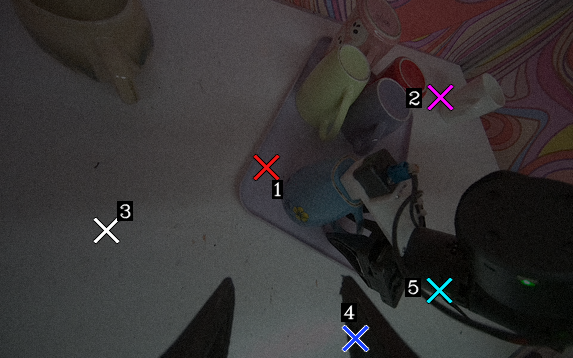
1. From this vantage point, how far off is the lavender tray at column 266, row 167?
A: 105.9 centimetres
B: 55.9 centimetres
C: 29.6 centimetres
C
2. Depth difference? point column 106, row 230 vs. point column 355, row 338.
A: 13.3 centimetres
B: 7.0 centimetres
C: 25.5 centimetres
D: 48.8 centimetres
A
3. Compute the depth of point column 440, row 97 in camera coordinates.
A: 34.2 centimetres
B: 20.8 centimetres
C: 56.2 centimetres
C
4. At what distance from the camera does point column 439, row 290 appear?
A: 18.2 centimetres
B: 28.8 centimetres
A
